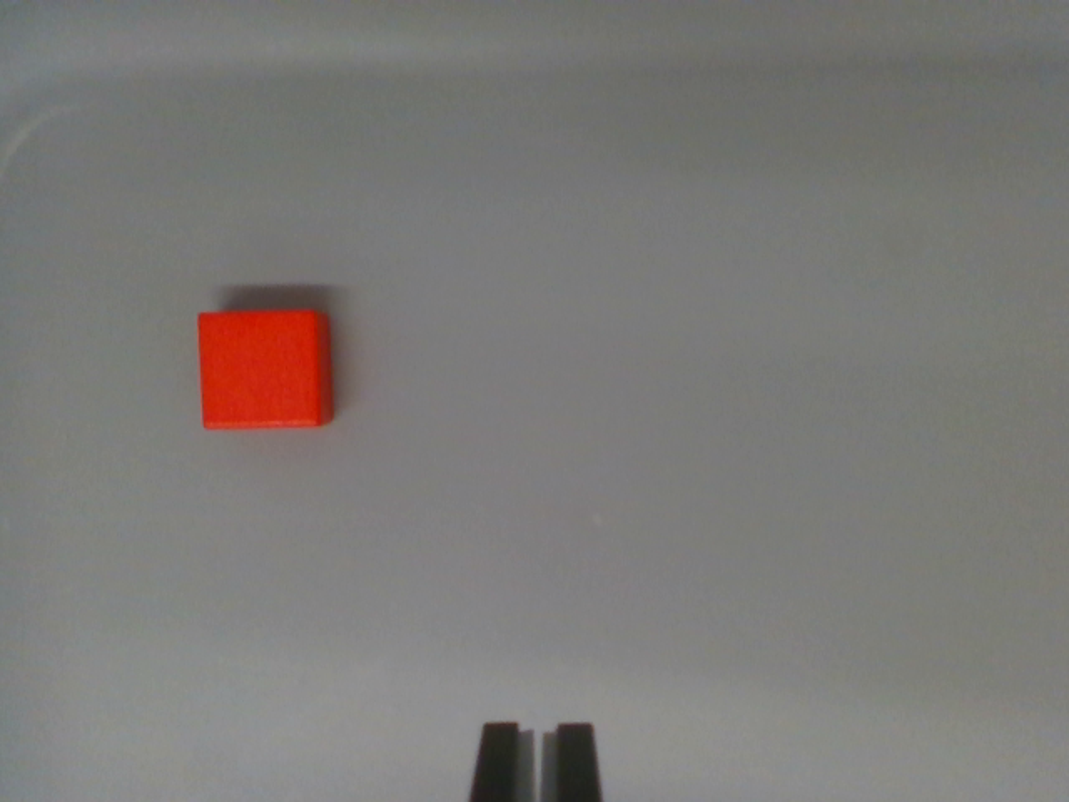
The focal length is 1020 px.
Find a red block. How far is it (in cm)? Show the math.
Pixel: (266, 370)
Opposite edges: (199, 369), (331, 369)
Apparent span = 331 - 199 = 132 px
Physical span ≈ 4.8 cm
Distance from the camera = focal length · physical span / apparent span = 1020 · 4.8 / 132 = 37.1 cm
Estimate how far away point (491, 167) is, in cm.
40.1
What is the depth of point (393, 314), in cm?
40.5
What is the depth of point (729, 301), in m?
0.401
